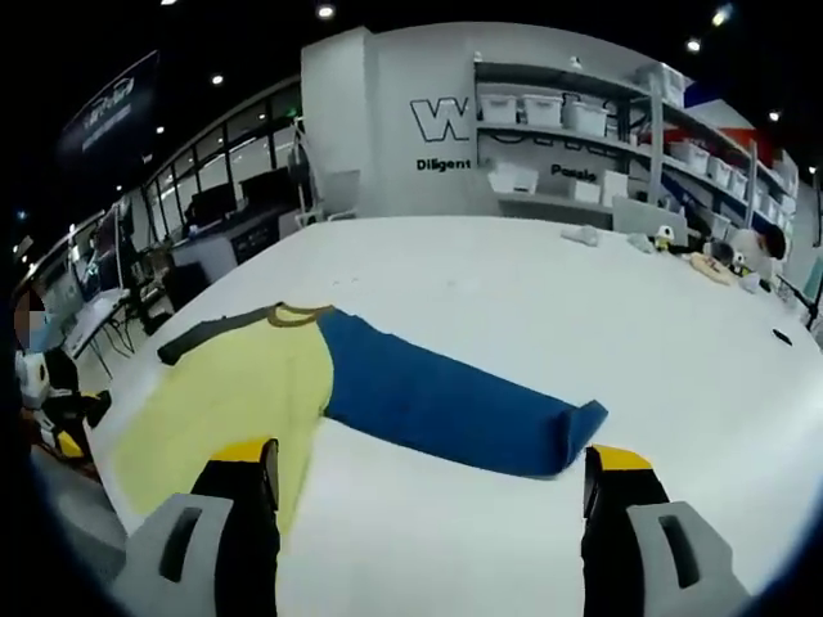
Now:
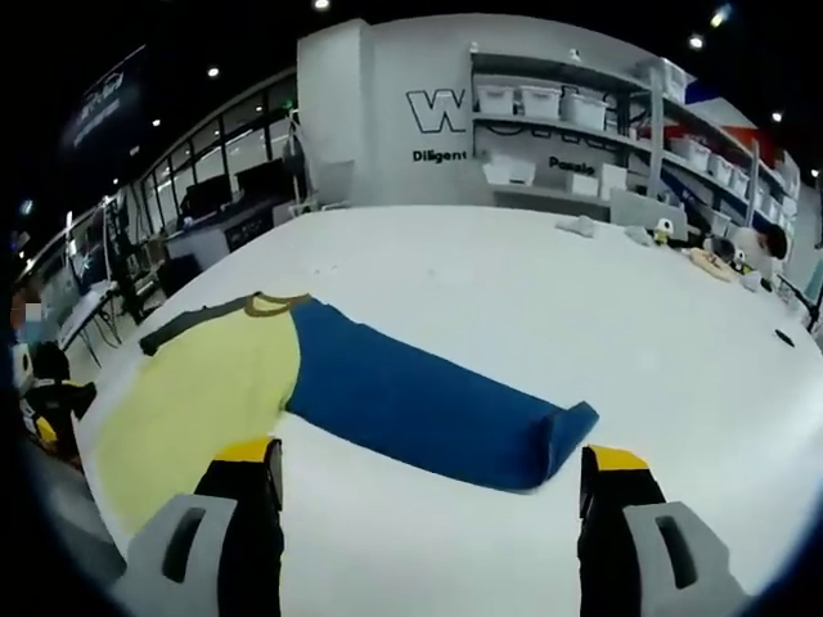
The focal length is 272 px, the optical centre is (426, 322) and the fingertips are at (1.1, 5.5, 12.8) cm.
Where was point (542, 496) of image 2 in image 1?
[561, 482]
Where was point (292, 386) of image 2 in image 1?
[329, 393]
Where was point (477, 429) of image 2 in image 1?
[502, 426]
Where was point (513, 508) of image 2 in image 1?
[533, 496]
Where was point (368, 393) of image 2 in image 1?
[403, 398]
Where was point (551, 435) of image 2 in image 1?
[568, 428]
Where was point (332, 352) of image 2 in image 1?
[363, 361]
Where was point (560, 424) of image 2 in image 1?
[576, 419]
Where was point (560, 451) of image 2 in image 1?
[576, 443]
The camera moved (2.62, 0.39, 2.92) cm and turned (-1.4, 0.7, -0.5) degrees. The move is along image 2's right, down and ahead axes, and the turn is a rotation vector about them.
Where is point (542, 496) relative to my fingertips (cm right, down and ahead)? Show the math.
In image 1: (561, 482)
Lens distortion: too large to triangulate
Estimated depth ~ 15.9 cm
Right of the camera ~ 8.6 cm
Down from the camera ~ 13.1 cm
Offset = (right, down, depth) - fingertips = (8.6, 13.1, 15.9) - (1.1, 5.5, 12.8) = (7.5, 7.6, 3.1) cm
Between the fingers? no
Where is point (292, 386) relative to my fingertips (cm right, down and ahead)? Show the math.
In image 1: (329, 393)
Lens distortion: too large to triangulate
Estimated depth ~ 25.0 cm
Right of the camera ~ -13.8 cm
Down from the camera ~ 6.6 cm
Offset = (right, down, depth) - fingertips = (-13.8, 6.6, 25.0) - (1.1, 5.5, 12.8) = (-14.9, 1.1, 12.2) cm
Between the fingers? no
